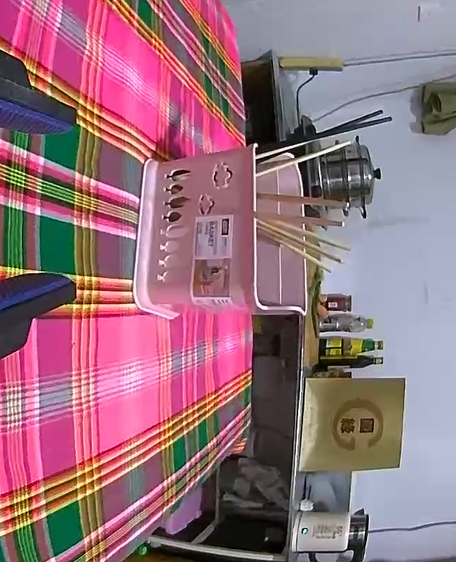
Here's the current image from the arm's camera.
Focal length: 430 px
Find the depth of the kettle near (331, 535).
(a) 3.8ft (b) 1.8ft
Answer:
a
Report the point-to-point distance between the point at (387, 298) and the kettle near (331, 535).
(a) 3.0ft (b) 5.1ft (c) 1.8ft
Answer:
a
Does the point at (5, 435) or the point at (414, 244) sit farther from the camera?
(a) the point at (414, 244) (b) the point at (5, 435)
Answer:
a
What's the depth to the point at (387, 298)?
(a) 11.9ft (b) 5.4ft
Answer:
b
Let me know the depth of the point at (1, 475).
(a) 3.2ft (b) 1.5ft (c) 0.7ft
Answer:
c
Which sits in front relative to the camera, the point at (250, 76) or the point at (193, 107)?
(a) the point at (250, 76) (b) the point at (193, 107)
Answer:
b
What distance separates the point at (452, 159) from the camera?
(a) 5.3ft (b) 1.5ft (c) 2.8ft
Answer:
a
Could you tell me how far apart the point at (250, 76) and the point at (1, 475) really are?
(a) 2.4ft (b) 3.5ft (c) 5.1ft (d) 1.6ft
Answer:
c
